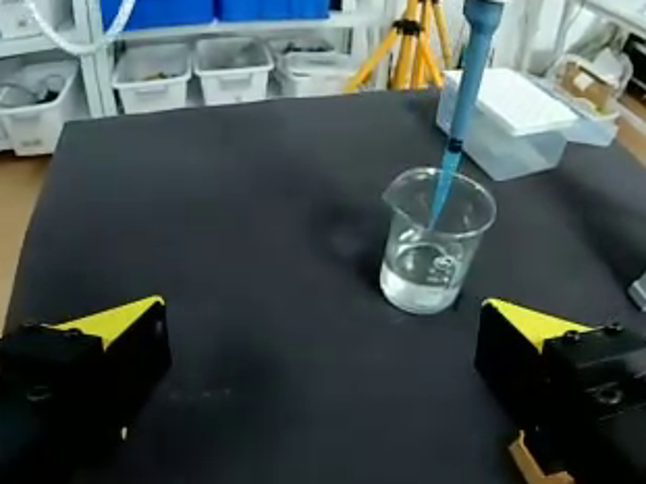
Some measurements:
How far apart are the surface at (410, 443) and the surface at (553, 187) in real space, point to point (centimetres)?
30.8 centimetres
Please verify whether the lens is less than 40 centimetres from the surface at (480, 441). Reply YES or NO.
YES
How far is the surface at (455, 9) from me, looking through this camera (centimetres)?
215.0 centimetres
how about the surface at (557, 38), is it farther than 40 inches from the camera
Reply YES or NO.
YES
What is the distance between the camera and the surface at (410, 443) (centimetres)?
23.1 centimetres
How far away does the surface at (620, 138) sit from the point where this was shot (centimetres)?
204.5 centimetres
